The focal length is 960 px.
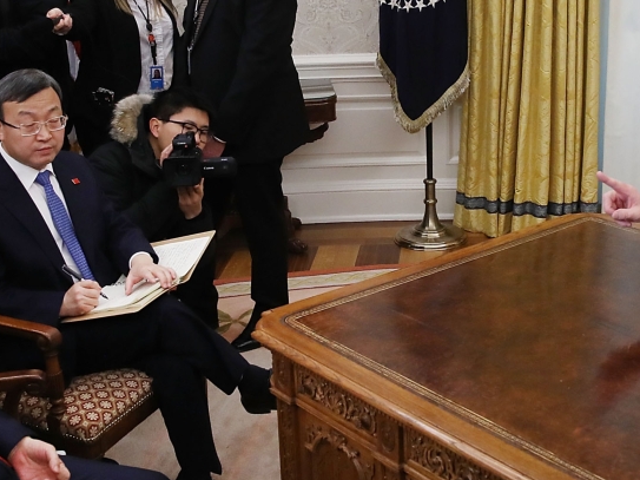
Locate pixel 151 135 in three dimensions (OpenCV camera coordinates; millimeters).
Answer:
(-529, -333, 3058)

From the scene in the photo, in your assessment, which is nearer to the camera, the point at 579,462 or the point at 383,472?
the point at 579,462

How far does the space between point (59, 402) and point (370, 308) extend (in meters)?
0.78

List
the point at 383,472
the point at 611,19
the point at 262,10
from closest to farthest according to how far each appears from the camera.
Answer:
the point at 383,472 → the point at 262,10 → the point at 611,19

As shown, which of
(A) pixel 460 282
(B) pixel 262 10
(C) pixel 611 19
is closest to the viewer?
(A) pixel 460 282

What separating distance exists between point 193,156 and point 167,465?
3.01 feet

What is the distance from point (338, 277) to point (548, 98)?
51.5 inches

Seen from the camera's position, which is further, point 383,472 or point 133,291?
point 133,291

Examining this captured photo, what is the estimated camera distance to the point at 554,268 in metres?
2.28

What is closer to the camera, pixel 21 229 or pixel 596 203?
pixel 21 229

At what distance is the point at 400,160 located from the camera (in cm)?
501

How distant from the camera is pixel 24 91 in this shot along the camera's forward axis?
2424 millimetres

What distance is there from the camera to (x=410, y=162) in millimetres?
5006

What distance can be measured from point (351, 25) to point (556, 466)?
3594mm

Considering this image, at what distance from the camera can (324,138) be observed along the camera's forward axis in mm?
4994

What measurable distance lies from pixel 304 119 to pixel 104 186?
2.87 feet

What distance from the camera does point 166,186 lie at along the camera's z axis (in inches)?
117

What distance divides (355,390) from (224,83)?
188 centimetres

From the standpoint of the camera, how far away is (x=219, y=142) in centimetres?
319

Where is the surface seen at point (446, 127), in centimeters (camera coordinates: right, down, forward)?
(65, -58, 490)

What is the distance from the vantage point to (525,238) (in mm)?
2481

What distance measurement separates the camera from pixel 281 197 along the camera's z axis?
12.6 ft

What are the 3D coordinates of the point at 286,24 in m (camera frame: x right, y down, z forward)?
(-0.12, -0.76, 3.37)
